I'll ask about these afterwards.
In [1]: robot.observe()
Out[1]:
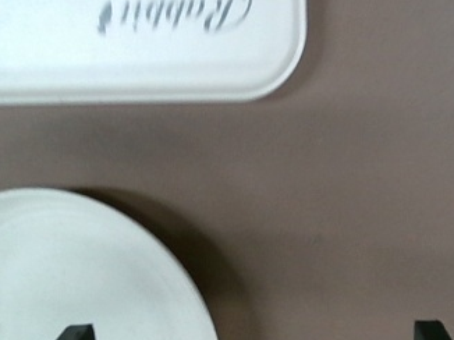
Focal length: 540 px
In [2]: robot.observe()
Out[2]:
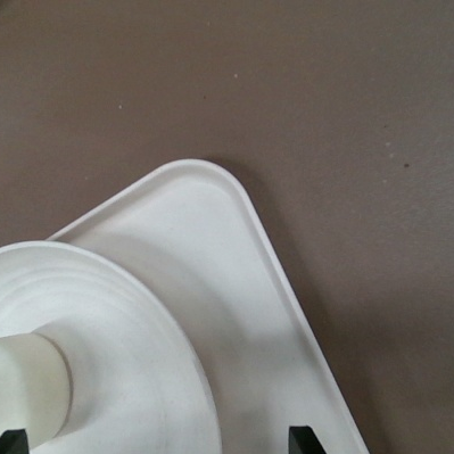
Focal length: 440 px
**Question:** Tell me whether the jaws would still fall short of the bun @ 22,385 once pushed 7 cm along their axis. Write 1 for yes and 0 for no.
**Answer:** 0

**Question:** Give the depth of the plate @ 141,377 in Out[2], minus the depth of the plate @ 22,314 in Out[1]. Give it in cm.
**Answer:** -8.3

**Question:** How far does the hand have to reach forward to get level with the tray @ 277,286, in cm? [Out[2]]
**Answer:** 4.6

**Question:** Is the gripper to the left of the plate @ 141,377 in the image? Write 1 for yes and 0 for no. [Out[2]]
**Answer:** 0

